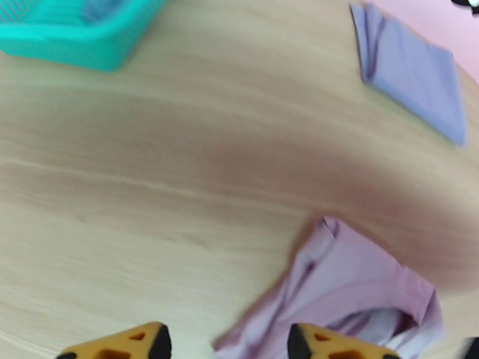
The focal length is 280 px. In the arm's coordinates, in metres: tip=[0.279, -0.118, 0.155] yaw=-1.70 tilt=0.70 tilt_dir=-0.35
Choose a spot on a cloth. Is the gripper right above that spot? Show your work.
Cloth: pixel (344, 286)
Where the gripper would land: (195, 287)
Gap right in the image ≈ 0.129 m
Gap up in the image ≈ -0.002 m
Image right, in the arm's axes = (cos(yaw), sin(yaw)) = (cos(-1.70), sin(-1.70)) = (-0.129, -0.992)
Image up, in the arm's axes = (-sin(yaw), cos(yaw)) = (0.992, -0.129)
Move = gap right * image right + gap up * image up = 0.129 * (-0.129, -0.992) + (-0.002) * (0.992, -0.129) = (-0.019, -0.128) m
Target = tip + move = (0.279, -0.118) + (-0.019, -0.128) = (0.260, -0.246) m
Length of the move = sqrt((-0.019)^2 + (-0.128)^2) = 0.129 m
Lined up (within 0.02 m)? 0.129 >= 0.02, so no
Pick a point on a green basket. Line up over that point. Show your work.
Green basket: pixel (44, 34)
Where the gripper would land: (195, 287)
Gap right in the image ≈ -0.135 m
Gap up in the image ≈ 0.180 m
Image right, in the arm's axes = (cos(yaw), sin(yaw)) = (cos(-1.70), sin(-1.70)) = (-0.129, -0.992)
Image up, in the arm's axes = (-sin(yaw), cos(yaw)) = (0.992, -0.129)
Move = gap right * image right + gap up * image up = -0.135 * (-0.129, -0.992) + 0.180 * (0.992, -0.129) = (0.196, 0.111) m
Target = tip + move = (0.279, -0.118) + (0.196, 0.111) = (0.475, -0.007) m
Length of the move = sqrt(0.196^2 + 0.111^2) = 0.225 m
Lined up already (within 0.02 m)? 0.225 >= 0.02, so no
